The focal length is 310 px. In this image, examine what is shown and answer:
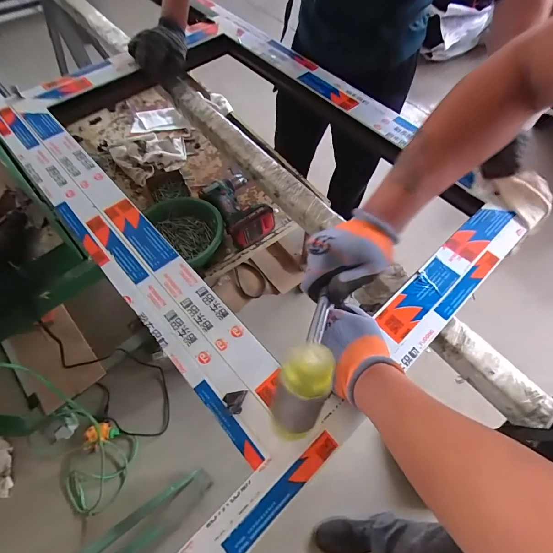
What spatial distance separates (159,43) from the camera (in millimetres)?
687

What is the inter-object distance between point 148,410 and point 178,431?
0.174 m

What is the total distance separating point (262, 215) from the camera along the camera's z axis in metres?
0.780

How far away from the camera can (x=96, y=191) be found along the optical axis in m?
0.537

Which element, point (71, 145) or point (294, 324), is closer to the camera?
point (71, 145)

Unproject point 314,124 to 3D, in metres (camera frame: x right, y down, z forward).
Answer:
(0.150, -0.604, 1.248)

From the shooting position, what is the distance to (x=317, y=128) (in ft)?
4.154

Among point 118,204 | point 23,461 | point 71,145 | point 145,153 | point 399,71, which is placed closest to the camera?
point 118,204

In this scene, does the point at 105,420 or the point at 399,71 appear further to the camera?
the point at 105,420

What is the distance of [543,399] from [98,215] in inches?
28.91

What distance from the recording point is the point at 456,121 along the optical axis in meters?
0.347

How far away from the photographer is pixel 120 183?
0.969 metres

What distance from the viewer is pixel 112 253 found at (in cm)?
48.1

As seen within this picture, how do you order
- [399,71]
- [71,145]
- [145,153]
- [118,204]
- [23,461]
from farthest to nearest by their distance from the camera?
[23,461] → [145,153] → [399,71] → [71,145] → [118,204]

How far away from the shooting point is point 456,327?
503mm

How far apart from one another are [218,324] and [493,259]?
43.5cm

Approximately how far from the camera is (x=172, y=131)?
1.064 metres

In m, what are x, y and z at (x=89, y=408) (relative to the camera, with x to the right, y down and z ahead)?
(-0.686, 0.483, 1.151)

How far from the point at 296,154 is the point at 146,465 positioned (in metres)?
1.331

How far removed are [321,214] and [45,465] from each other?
1.307 m

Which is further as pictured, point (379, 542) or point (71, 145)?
point (379, 542)

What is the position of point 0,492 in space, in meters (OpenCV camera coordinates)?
(-0.939, 0.734, 1.065)

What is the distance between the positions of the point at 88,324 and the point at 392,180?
1159 millimetres
